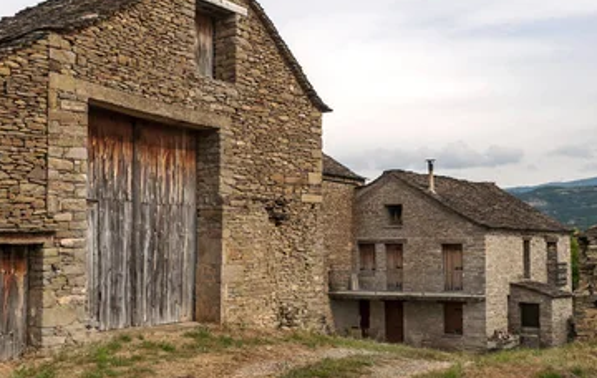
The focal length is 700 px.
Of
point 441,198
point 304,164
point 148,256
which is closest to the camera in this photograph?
point 148,256

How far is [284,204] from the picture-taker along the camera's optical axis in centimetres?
1435

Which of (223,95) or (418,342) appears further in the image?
(418,342)

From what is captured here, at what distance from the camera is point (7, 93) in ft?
31.0

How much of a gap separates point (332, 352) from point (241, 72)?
18.0 feet

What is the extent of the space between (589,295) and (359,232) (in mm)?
14251

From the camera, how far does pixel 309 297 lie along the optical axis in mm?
14846

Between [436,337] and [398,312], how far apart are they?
6.32ft

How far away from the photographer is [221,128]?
12.9m

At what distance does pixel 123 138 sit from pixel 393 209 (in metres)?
20.0

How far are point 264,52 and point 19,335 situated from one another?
723 cm

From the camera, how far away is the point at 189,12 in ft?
40.7

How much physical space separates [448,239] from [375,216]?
11.5 feet

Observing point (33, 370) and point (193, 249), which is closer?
point (33, 370)

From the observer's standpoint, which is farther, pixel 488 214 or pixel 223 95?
pixel 488 214

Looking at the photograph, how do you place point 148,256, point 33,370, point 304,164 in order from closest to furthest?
point 33,370, point 148,256, point 304,164

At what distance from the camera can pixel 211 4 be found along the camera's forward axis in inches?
511

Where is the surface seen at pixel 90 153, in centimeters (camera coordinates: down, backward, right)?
(-57, -1108, -334)

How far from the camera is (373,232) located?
30626 millimetres

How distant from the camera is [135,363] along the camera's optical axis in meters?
9.77

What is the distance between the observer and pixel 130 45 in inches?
442

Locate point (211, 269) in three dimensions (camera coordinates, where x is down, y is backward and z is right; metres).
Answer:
(1.47, -12.83, -1.60)

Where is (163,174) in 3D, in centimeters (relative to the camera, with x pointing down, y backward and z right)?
(-25, -1244, -242)
